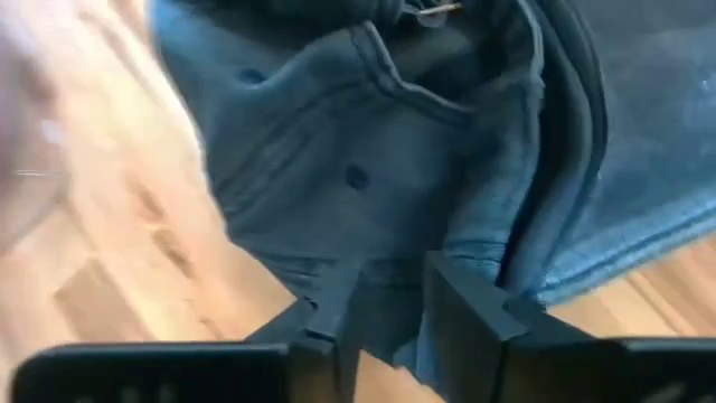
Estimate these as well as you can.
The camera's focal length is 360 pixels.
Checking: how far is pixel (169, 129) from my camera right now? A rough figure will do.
7 in
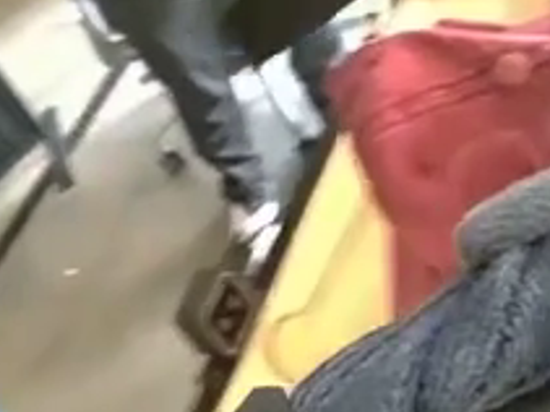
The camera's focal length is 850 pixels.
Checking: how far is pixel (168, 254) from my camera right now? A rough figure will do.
80 in
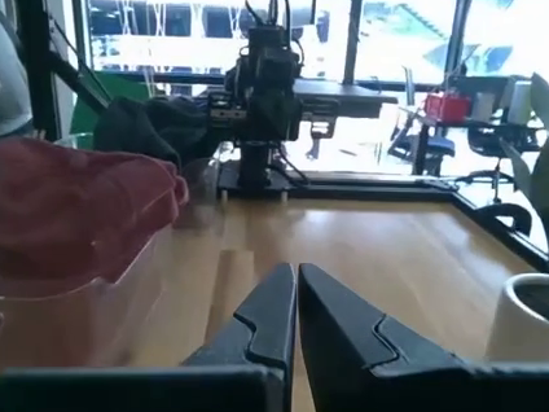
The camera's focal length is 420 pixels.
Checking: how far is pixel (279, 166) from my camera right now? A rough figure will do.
31 in
